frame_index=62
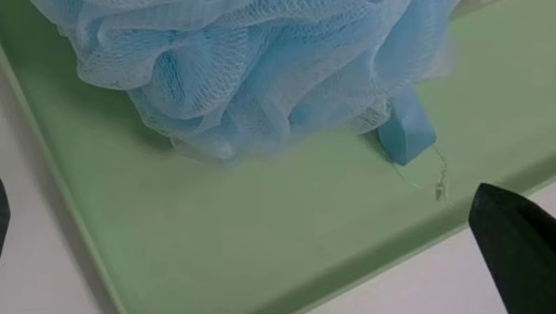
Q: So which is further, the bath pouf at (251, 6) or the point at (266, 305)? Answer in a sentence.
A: In terms of distance to the camera, between the bath pouf at (251, 6) and the point at (266, 305) the larger belongs to the point at (266, 305).
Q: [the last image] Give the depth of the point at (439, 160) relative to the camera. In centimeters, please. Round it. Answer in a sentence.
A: From the lens, the point at (439, 160) is about 29 cm away.
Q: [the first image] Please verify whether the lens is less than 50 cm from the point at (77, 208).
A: yes
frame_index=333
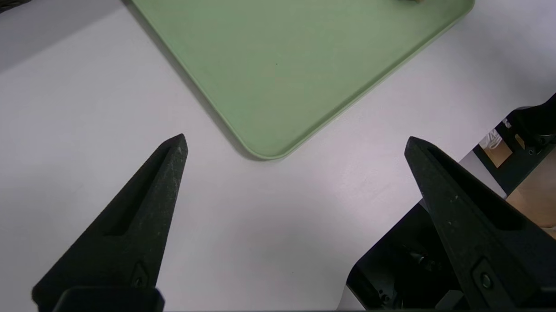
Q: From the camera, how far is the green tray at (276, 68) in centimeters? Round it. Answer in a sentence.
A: The estimated depth of the green tray at (276, 68) from the camera is 33 cm.
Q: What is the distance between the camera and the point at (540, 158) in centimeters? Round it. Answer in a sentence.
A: Measured from the camera, the point at (540, 158) is 53 cm away.
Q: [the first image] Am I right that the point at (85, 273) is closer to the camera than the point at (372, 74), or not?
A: no
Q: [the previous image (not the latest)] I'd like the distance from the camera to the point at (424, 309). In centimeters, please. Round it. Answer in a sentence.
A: Measured from the camera, the point at (424, 309) is 30 cm away.
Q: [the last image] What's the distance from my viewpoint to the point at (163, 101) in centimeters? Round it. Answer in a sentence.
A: The point at (163, 101) is at a depth of 30 cm.
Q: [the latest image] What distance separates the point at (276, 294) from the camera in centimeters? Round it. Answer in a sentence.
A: Seen from the camera, the point at (276, 294) lies at a depth of 30 cm.
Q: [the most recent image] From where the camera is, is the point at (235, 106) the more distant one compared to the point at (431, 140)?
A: no
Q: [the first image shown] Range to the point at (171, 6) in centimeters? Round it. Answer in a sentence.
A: The camera's distance to the point at (171, 6) comes out to 17 cm.
